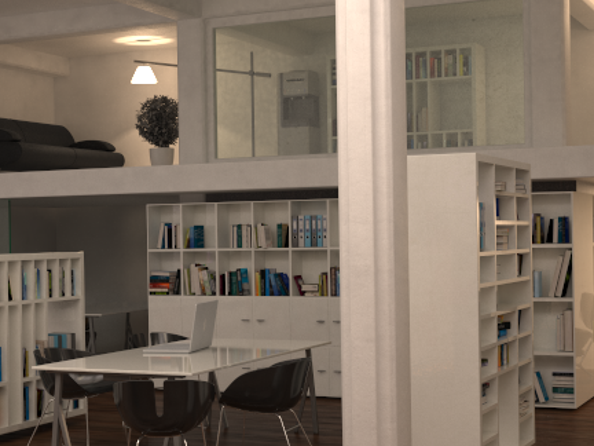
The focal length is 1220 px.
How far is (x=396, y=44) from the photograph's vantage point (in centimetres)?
885

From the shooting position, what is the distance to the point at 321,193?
51.7 feet

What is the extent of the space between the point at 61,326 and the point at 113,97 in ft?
28.8

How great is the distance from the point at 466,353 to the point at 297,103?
21.7ft

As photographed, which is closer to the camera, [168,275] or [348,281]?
[348,281]

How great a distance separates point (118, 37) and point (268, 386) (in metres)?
11.0

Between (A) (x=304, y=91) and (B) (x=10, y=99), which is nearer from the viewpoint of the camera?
(A) (x=304, y=91)

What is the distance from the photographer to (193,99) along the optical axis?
16.5 m

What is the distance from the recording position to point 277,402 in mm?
10162

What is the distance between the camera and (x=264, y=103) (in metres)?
16.2

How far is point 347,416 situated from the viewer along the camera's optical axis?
881cm

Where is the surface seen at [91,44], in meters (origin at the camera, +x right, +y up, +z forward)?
(-3.48, 3.01, 20.47)

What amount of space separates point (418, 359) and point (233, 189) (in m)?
5.47

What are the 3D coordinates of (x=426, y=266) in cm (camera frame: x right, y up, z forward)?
(108, -36, 1030)

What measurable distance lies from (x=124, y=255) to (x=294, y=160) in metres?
7.34

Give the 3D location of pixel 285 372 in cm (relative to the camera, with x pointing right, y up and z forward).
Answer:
(-10, -124, 1012)

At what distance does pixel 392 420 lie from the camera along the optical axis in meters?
8.69

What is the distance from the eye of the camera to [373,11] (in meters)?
8.74

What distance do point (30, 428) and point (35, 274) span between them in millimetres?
1733

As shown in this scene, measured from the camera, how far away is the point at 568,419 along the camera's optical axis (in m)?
13.5

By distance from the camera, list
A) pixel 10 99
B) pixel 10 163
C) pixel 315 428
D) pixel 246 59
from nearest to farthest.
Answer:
pixel 315 428 < pixel 246 59 < pixel 10 163 < pixel 10 99

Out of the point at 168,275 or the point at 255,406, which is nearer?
the point at 255,406

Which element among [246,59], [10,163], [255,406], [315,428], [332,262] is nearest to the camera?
[255,406]
